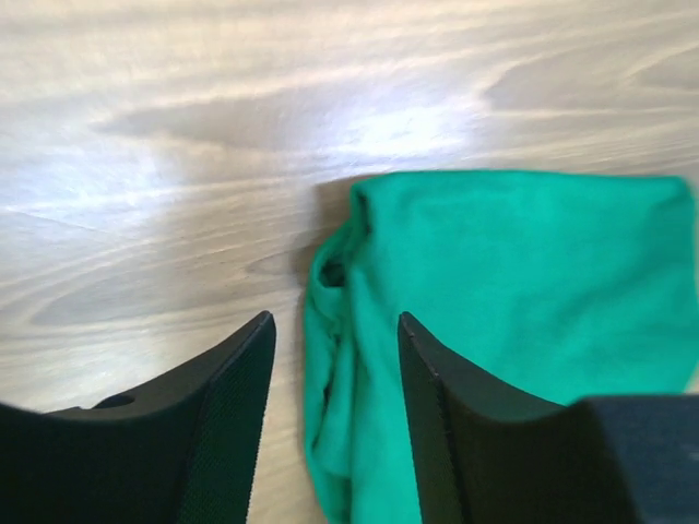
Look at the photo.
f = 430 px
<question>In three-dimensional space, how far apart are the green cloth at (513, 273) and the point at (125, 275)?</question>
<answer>208 millimetres</answer>
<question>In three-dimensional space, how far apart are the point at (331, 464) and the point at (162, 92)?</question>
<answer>202 millimetres</answer>
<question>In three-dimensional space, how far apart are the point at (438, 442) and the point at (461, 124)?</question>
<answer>200 millimetres</answer>
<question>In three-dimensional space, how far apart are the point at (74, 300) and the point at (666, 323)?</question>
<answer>349 millimetres</answer>
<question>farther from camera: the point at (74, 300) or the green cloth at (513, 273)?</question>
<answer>The green cloth at (513, 273)</answer>
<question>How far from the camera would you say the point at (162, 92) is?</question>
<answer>186 millimetres</answer>
